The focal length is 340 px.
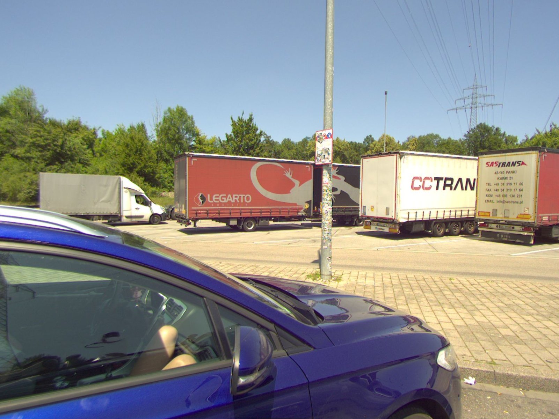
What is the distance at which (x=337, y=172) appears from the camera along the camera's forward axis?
22.0 m

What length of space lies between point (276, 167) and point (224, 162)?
10.6 ft

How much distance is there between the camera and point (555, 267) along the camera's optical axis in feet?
29.1

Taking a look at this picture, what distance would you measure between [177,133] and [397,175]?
30883 millimetres

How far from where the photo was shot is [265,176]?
19.6m

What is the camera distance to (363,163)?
1755 centimetres

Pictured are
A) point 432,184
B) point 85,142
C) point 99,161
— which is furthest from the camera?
point 85,142

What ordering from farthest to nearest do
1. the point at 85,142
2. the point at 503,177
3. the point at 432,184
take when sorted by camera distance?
the point at 85,142, the point at 432,184, the point at 503,177

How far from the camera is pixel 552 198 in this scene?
15.0 metres

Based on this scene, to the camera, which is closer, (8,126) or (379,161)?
(379,161)

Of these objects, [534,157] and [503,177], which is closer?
[534,157]

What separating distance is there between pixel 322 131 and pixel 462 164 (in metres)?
14.7

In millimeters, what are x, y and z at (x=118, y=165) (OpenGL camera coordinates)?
(-17568, 4614, -37577)

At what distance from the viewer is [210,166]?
1791 centimetres

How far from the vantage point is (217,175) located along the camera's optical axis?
18.1 meters

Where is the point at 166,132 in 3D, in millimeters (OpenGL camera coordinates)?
(-13612, 8910, -41376)

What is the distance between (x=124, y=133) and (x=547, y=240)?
38.1 m

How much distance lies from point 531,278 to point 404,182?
9.76m

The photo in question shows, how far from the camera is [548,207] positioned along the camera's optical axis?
14.8 m

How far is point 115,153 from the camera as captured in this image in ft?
133

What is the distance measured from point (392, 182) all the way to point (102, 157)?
37468 millimetres

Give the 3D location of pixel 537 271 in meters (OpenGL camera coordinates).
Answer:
(6.18, -1.43, -8.19)

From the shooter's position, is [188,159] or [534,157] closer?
[534,157]
